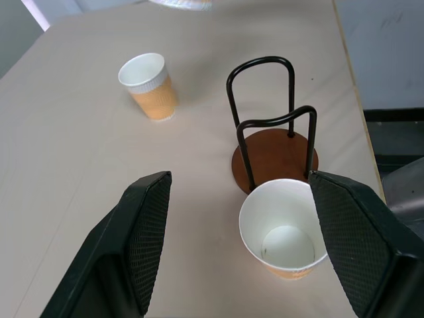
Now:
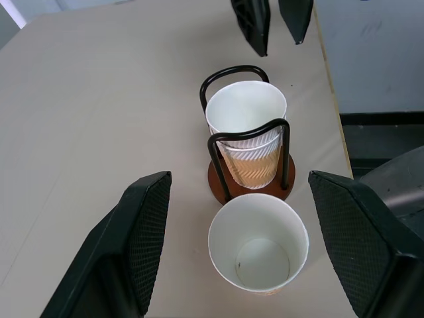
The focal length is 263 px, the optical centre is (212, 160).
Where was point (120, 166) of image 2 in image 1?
[144, 158]
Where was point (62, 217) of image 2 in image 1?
[90, 206]
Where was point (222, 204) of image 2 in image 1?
[246, 193]
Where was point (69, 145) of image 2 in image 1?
[95, 139]
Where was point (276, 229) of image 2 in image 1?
[302, 216]
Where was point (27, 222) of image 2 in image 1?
[57, 211]
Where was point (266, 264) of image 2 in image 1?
[291, 250]
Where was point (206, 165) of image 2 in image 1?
[229, 156]
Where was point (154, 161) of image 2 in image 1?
[178, 153]
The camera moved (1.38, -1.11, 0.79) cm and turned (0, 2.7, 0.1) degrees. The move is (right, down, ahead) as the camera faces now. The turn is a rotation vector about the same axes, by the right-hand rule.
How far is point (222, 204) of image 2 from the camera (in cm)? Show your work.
In image 1: (246, 193)
Lens distortion: small
Corrected for the turn = (246, 193) rotated by (0, -2.7, -0.1) degrees = (234, 193)
Shift in x = 234 - 222 = 12 px
Pixels from centre = 234 - 212 = 22 px
Depth = (focal length * move right - pixels from centre * move ahead) / shift = (263 * 1.38 - 22 * 0.79) / 12 = (362.94 - 17.38) / 12 = 345.56 / 12 = 28.8 cm
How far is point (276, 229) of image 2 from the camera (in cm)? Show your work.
In image 1: (302, 216)
Lens distortion: small
Corrected for the turn = (302, 216) rotated by (0, -2.7, -0.1) degrees = (288, 215)
Shift in y = 215 - 229 = -14 px
Pixels from centre = 215 - 160 = 55 px
Depth = (focal length * move down - pixels from centre * move ahead) / shift = (263 * (-1.11) - 55 * 0.79) / (-14) = (-291.93 - 43.45) / (-14) = -335.38 / (-14) = 24.0 cm
